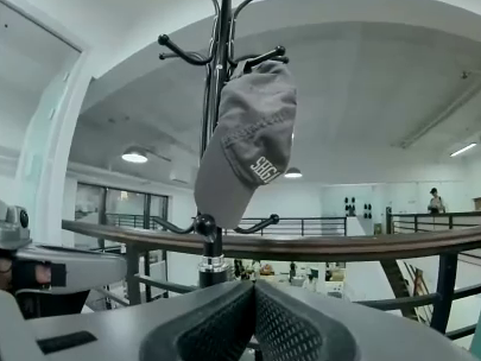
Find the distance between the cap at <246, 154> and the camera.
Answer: It's roughly 23.7 centimetres from the lens.
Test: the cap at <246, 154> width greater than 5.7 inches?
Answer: nope
